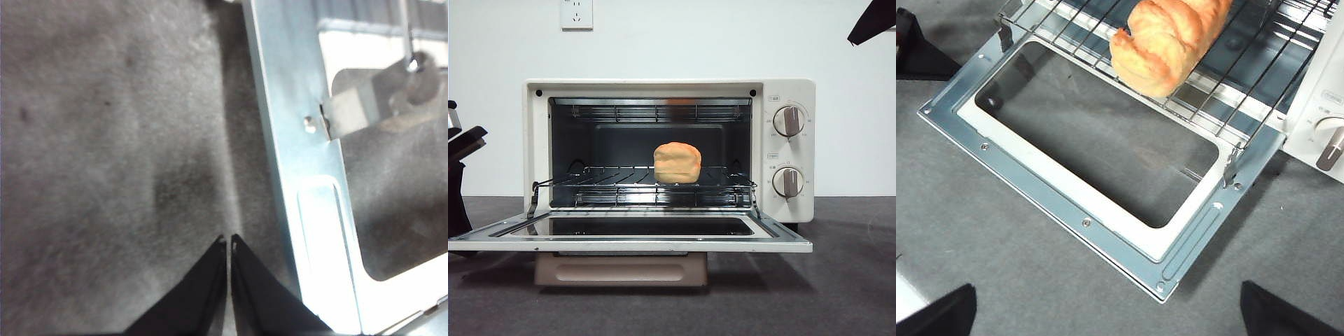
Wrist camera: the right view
The elongated golden loaf near (1170, 37) lies roughly 0.196 m from the fingertips.
